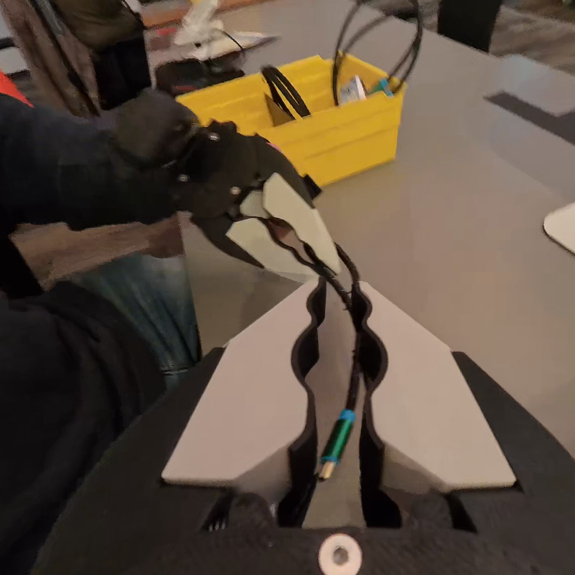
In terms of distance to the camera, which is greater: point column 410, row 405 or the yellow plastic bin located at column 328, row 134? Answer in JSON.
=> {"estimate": "yellow plastic bin located at column 328, row 134"}
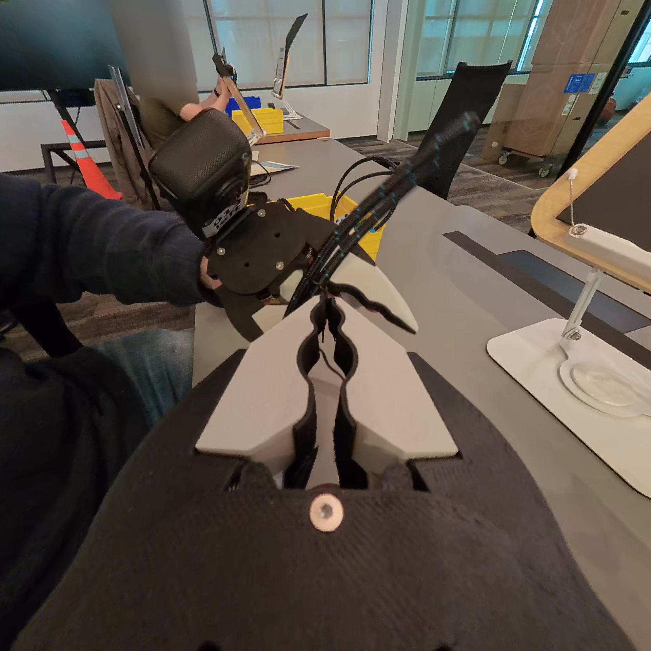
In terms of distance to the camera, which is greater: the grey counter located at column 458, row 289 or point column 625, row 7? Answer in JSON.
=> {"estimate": "point column 625, row 7"}
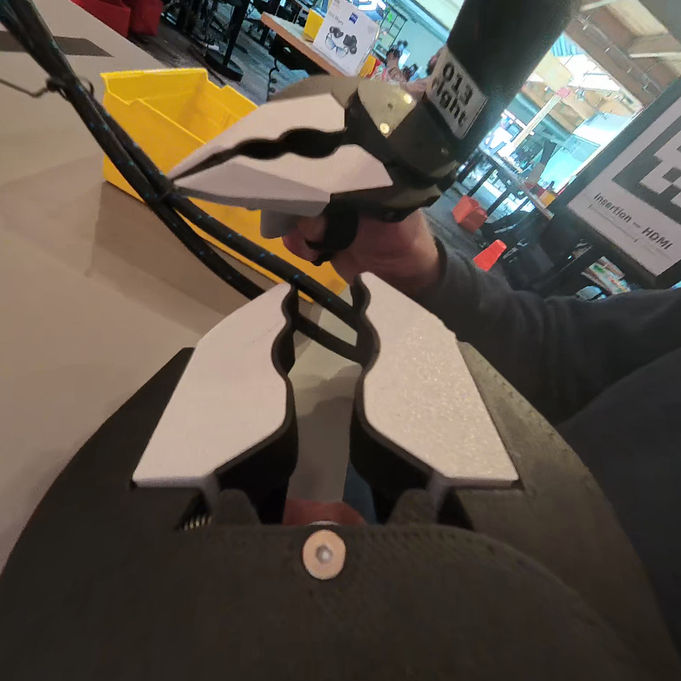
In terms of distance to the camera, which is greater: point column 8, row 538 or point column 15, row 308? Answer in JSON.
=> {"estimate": "point column 15, row 308"}
